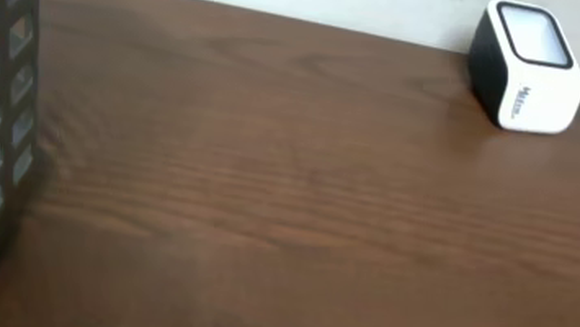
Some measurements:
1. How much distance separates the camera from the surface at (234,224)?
It's roughly 0.334 m from the lens.
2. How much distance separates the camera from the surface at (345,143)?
It's roughly 0.422 m from the lens.
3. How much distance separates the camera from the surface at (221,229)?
It's roughly 0.330 m from the lens.
